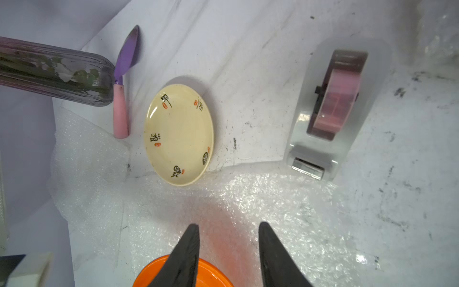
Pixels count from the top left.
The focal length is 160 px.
Is the gripper to the right or left of the bubble wrap located at (x=243, y=195) in the image?
left
Looking at the picture, would you say the pink handle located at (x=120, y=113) is left or right of the bubble wrap located at (x=243, y=195)?
left
Which direction, right or left, takes the gripper farther from the plate located at (x=179, y=127)?
right
On screen, must the bubble wrap located at (x=243, y=195) move down or up to reach the plate located at (x=179, y=127)?
up
Vertically in the image, from the pink handle to the bubble wrap located at (x=243, y=195): up or down?
down
